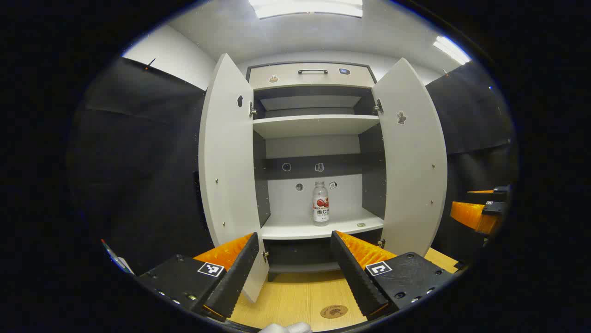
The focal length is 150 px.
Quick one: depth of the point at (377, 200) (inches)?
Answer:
21.5 in
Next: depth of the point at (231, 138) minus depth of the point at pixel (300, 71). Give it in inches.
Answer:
-5.3 in
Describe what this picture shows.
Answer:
A wide-angle view shows a pale cabinet with its two doors open and a clear bottle inside, with black and orange gripper fingers in the foreground.
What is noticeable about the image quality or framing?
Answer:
It has a fisheye look, with curved distortion and black, darkened corners.
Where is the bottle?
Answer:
It is standing on a white shelf inside the cabinet.
